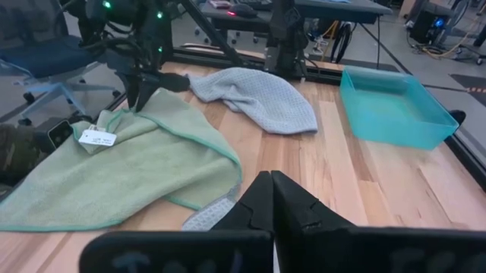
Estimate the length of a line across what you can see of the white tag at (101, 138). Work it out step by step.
Physical size ≈ 4.9 cm
Edges: (82, 135), (113, 140)
Size in the image = √((113 - 82)² + (140 - 135)²) = 31 px
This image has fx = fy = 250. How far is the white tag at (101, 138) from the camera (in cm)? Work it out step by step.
Distance from the camera = focal length · physical size / size in the image = 250 · 4.9 / 31 = 39.5 cm
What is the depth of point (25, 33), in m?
1.739
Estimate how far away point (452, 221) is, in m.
0.372
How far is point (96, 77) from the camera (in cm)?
225.1
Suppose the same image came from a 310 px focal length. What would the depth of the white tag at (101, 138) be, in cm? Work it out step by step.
Distance from the camera = focal length · physical size / size in the image = 310 · 4.9 / 31 = 49.0 cm
